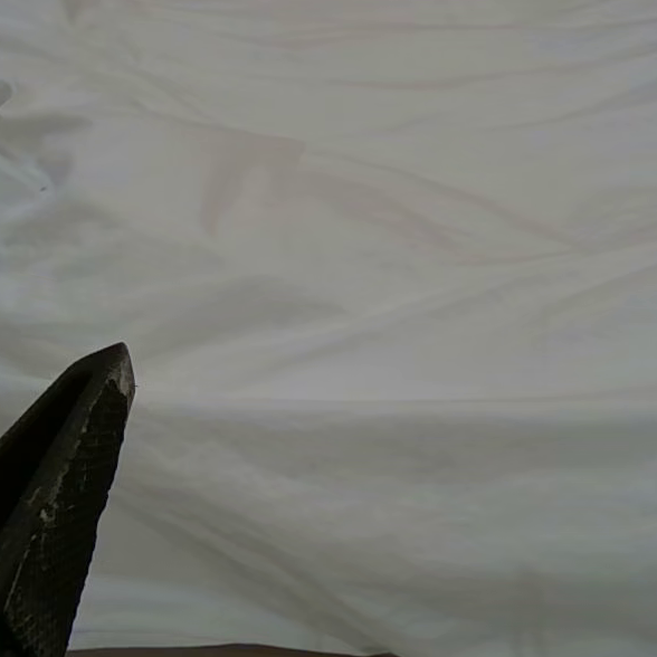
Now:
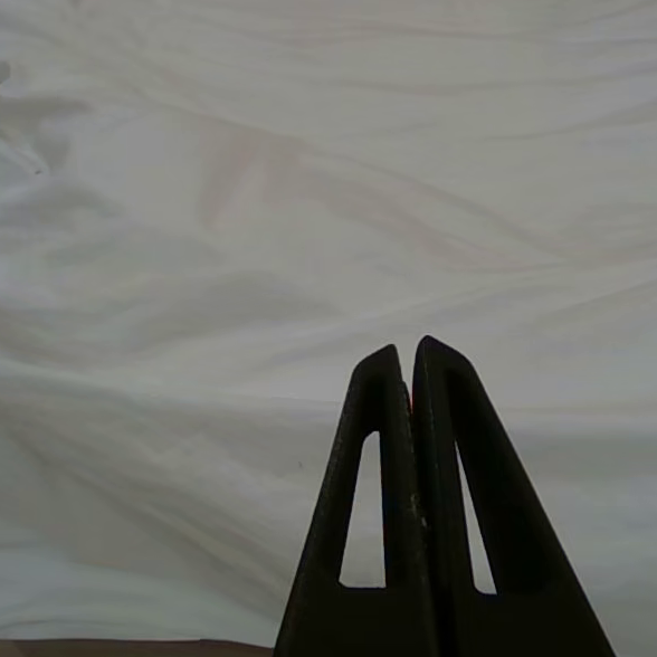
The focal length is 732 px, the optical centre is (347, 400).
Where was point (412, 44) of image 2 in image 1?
[408, 40]
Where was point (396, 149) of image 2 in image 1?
[395, 146]
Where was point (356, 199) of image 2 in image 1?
[358, 198]
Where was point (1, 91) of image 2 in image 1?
[3, 111]
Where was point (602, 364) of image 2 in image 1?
[611, 349]
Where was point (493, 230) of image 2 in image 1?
[496, 221]
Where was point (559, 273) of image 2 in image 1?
[563, 260]
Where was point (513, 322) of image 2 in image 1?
[519, 312]
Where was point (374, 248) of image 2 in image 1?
[377, 246]
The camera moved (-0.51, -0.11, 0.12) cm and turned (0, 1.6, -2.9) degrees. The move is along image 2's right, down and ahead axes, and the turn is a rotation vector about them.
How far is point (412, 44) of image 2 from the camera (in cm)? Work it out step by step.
In image 1: (408, 40)
Lens distortion: small
Without the rotation = (408, 40) rotated by (0, -1.6, 2.9) degrees = (406, 44)
Disparity in x = 406 - 412 = -6 px, too small to triangulate
Depth ≈ 54.2 cm
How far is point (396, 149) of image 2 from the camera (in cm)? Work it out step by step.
In image 1: (395, 146)
Lens distortion: small
Without the rotation = (395, 146) rotated by (0, -1.6, 2.9) degrees = (387, 149)
Disparity in x = 387 - 396 = -9 px, too small to triangulate
Depth ≈ 46.6 cm
